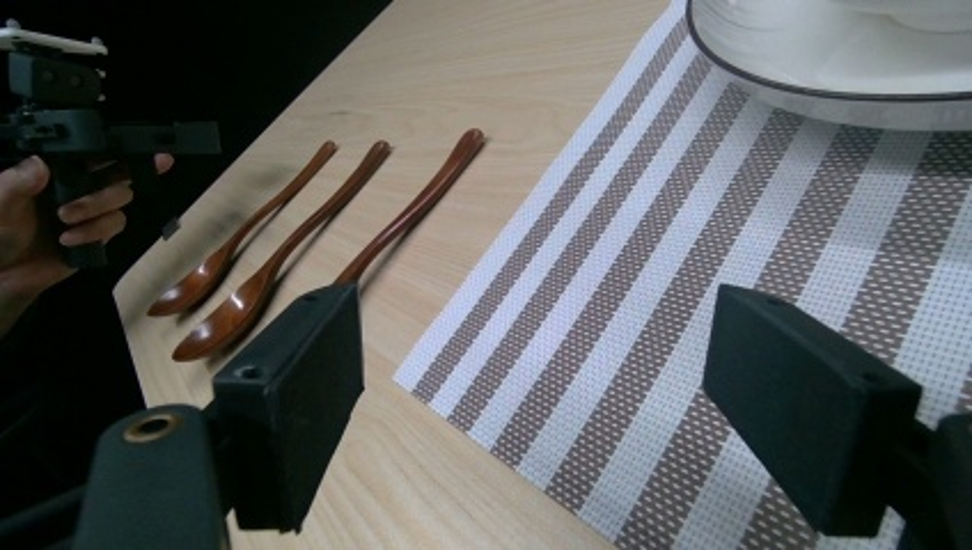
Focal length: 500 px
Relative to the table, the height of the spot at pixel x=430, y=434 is 0.0 inches.
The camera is 4.9 inches above the table.
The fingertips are 1.8 inches off the table.
